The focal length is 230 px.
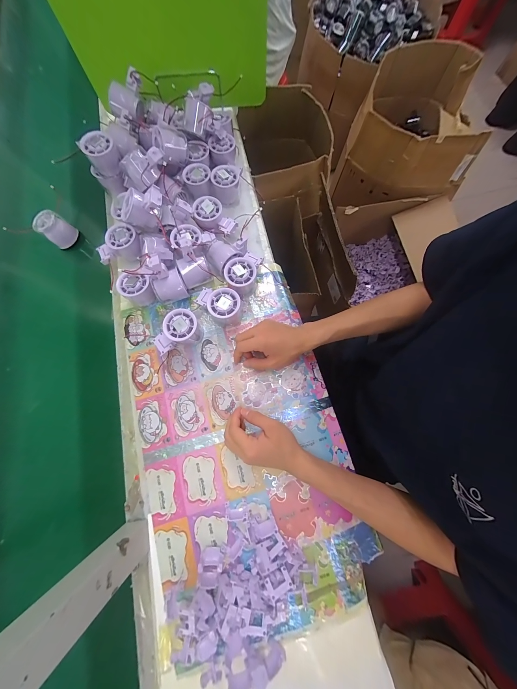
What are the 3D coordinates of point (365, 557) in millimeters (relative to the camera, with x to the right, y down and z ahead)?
(167, 333, 365)

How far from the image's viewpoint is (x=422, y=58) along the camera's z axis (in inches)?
31.74

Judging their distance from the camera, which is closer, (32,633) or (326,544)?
(32,633)

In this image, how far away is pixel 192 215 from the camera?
45.9 cm

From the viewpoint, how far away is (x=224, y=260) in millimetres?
448

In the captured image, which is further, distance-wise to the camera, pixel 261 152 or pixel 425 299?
pixel 261 152

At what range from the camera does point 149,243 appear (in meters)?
0.441

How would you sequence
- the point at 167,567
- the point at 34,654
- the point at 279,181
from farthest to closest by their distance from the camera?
the point at 279,181 → the point at 167,567 → the point at 34,654

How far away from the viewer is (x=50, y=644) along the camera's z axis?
0.203 metres

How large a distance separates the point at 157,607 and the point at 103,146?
774 millimetres

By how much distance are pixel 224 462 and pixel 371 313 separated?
0.354m

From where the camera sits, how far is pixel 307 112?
84.5cm

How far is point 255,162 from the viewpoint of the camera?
3.336 feet

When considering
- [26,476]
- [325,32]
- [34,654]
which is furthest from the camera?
[325,32]

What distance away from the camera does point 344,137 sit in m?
1.133

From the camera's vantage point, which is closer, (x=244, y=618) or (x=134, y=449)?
(x=244, y=618)

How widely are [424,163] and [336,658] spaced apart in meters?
1.229

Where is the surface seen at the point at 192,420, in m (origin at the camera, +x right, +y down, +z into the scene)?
(-0.116, 0.135, 0.412)

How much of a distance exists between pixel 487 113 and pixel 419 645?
226.9cm

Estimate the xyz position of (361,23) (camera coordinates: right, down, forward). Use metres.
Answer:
(0.382, -1.189, 0.863)

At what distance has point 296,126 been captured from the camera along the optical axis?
2.949 feet

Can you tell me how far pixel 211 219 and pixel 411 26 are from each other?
1.221 metres

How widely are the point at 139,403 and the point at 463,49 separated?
4.808ft
